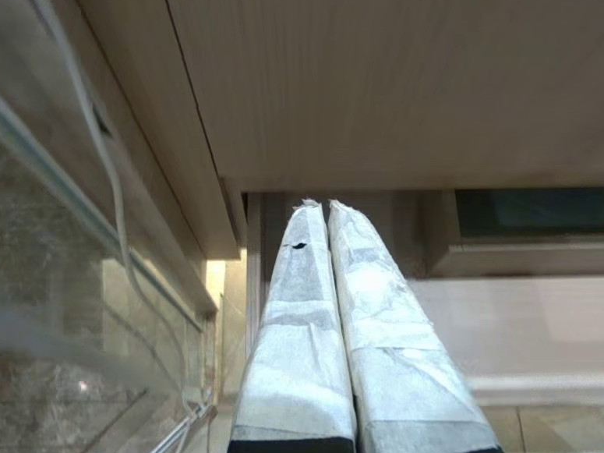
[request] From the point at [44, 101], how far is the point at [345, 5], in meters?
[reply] I get 0.214 m.
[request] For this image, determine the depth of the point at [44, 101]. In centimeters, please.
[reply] The camera is 33.7 cm from the point at [44, 101].
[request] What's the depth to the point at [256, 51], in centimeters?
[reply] Close to 38.8 cm.
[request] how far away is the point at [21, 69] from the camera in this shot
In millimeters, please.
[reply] About 314 mm.
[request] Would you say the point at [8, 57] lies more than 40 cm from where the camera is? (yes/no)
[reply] No
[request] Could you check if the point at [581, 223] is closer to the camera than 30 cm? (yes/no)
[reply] No
